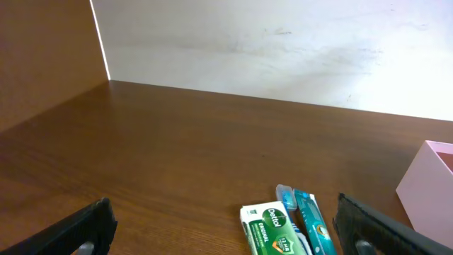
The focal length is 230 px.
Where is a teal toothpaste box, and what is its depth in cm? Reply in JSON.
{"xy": [321, 243], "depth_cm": 24.7}
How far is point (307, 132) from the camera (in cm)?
48.3
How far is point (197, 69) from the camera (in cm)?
66.4
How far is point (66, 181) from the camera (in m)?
0.353
